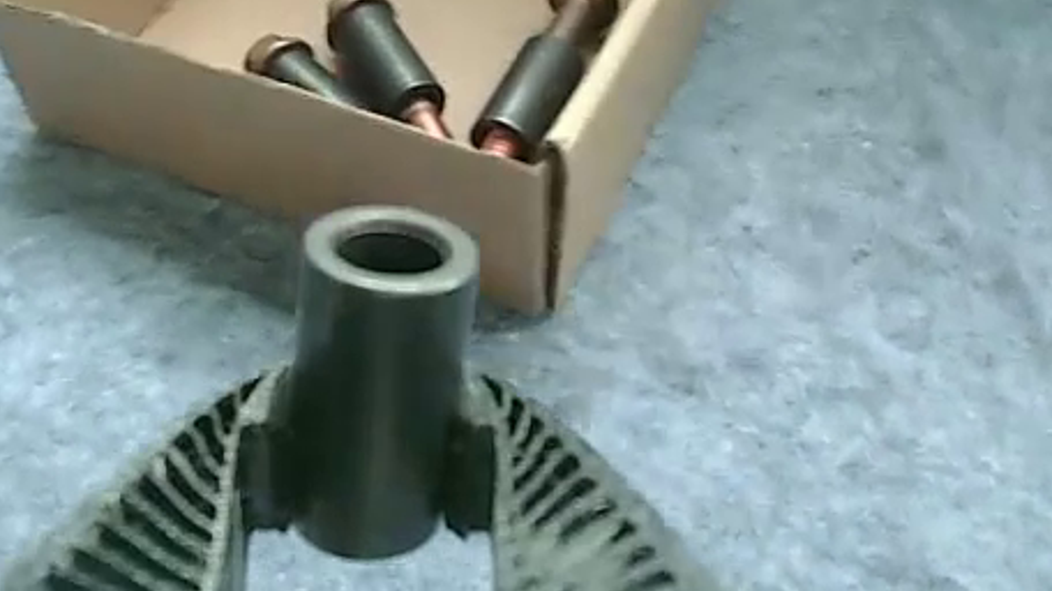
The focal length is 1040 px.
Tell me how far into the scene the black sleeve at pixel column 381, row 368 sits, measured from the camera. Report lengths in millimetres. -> 100 mm
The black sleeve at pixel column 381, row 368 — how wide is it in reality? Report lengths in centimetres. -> 1.8 cm
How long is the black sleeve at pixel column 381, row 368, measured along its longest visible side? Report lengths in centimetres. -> 3.7 cm
